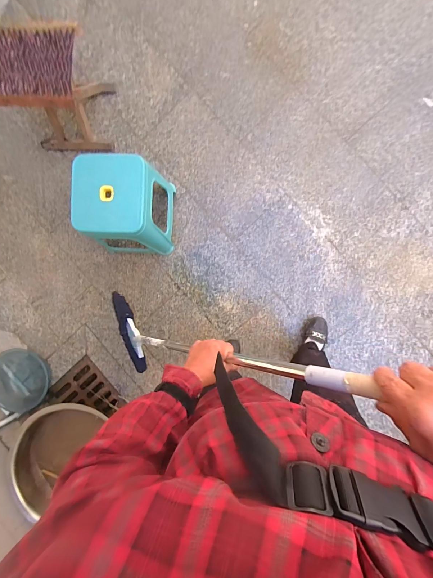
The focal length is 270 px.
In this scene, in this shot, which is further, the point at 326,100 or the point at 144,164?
the point at 326,100

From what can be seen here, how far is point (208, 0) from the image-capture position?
119.5cm

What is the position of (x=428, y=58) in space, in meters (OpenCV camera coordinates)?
(0.813, -0.882, 1.143)

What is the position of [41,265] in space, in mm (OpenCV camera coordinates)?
(-827, -104, 1246)

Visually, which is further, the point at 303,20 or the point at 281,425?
the point at 303,20

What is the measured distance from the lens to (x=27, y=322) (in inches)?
48.28

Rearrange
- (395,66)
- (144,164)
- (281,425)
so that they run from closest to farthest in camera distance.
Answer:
1. (281,425)
2. (144,164)
3. (395,66)

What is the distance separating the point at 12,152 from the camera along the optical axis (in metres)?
1.257

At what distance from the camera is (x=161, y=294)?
1206mm

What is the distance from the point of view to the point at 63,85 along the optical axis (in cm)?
93.9

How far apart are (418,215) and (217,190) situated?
0.830 meters

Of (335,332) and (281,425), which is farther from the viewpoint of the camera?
(335,332)

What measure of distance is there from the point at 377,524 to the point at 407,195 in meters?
1.307

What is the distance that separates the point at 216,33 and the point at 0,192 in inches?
45.90

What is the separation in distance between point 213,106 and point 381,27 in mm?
697

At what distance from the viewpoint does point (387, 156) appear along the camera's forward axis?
116.6 cm

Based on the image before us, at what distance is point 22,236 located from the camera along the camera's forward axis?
125.8cm

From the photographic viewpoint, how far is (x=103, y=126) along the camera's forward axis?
122.1 centimetres

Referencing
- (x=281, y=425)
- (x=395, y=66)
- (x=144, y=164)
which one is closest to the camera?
(x=281, y=425)

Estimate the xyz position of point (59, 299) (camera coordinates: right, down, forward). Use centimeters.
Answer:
(-73.3, 5.0, 122.8)

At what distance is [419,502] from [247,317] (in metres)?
1.005

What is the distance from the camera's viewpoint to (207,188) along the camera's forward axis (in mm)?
1203

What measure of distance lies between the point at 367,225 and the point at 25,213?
59.92 inches
